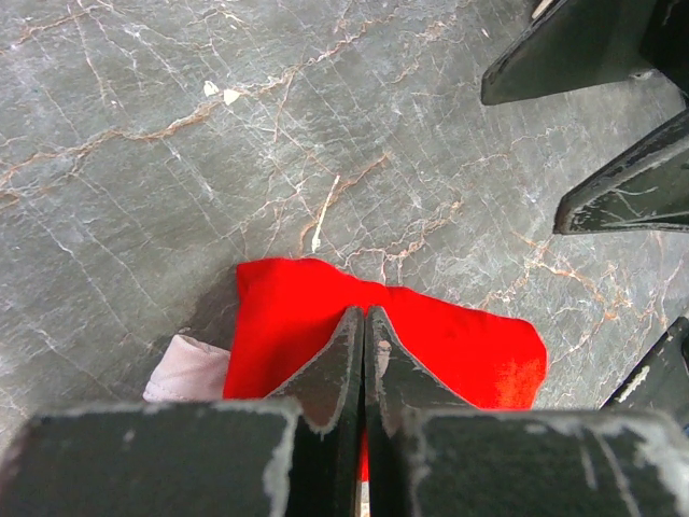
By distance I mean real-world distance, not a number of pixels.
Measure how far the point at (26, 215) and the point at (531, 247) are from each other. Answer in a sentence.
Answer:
The 3D distance between the point at (26, 215) and the point at (531, 247) comes to 22.1cm.
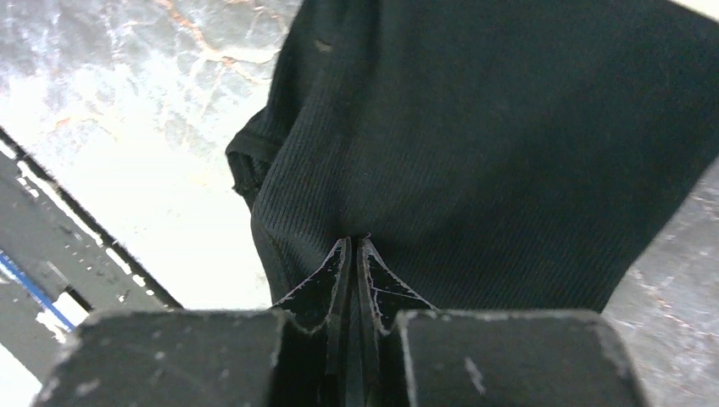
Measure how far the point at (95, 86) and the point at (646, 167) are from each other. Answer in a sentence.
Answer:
The 3D distance between the point at (95, 86) and the point at (646, 167) comes to 22.8cm.
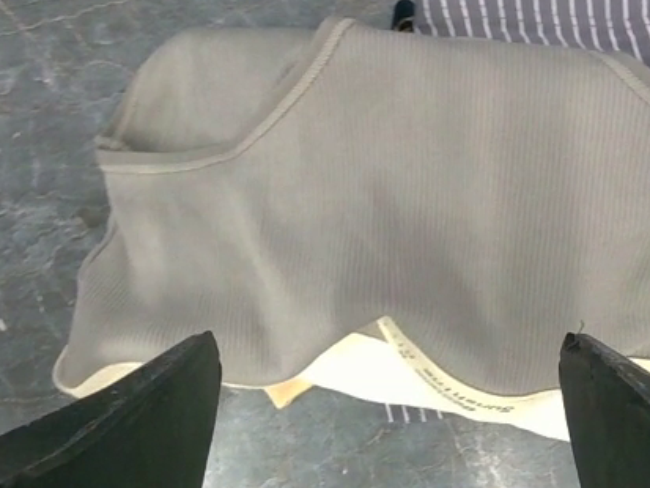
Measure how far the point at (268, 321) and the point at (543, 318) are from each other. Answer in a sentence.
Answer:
The 3D distance between the point at (268, 321) and the point at (543, 318) comes to 8.9cm.
